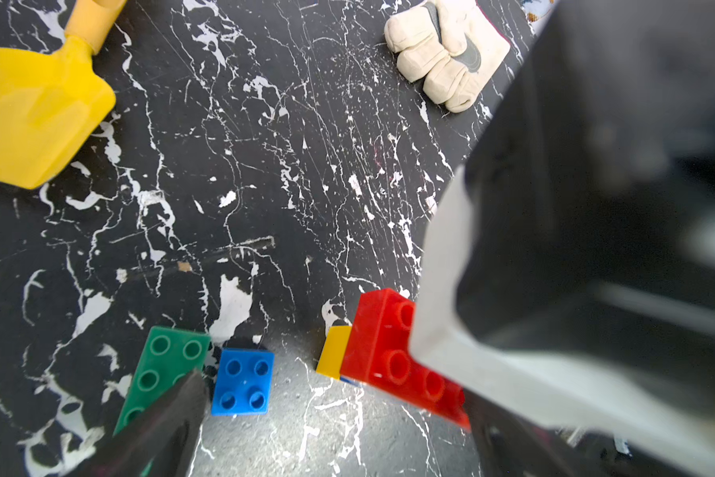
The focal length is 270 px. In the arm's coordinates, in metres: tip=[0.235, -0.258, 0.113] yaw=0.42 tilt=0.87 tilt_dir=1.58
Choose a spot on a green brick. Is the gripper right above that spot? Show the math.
Green brick: pixel (161, 363)
Where the gripper would land: (273, 355)
Gap right in the image ~ -0.064 m
Gap up in the image ~ 0.001 m
Image right, in the arm's axes = (cos(yaw), sin(yaw)) = (cos(0.42), sin(0.42)) = (0.913, 0.408)
Image up, in the arm's axes = (-sin(yaw), cos(yaw)) = (-0.408, 0.913)
Move = gap right * image right + gap up * image up = -0.064 * (0.913, 0.408) + 0.001 * (-0.408, 0.913) = (-0.059, -0.025) m
Goal = tip + move = (0.235, -0.258) + (-0.059, -0.025) = (0.176, -0.283) m
Distance to move = sqrt((-0.059)**2 + (-0.025)**2) = 0.064 m
Lined up (within 0.02 m)? 0.064 >= 0.02, so no
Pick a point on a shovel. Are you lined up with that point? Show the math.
Shovel: pixel (25, 111)
Where the gripper would land: (273, 355)
Gap right in the image ~ -0.154 m
Gap up in the image ~ 0.130 m
Image right, in the arm's axes = (cos(yaw), sin(yaw)) = (cos(0.42), sin(0.42)) = (0.913, 0.408)
Image up, in the arm's axes = (-sin(yaw), cos(yaw)) = (-0.408, 0.913)
Move = gap right * image right + gap up * image up = -0.154 * (0.913, 0.408) + 0.130 * (-0.408, 0.913) = (-0.194, 0.056) m
Goal = tip + move = (0.235, -0.258) + (-0.194, 0.056) = (0.041, -0.202) m
Distance to move = sqrt((-0.194)**2 + 0.056**2) = 0.202 m
Lined up (within 0.02 m)? 0.202 >= 0.02, so no
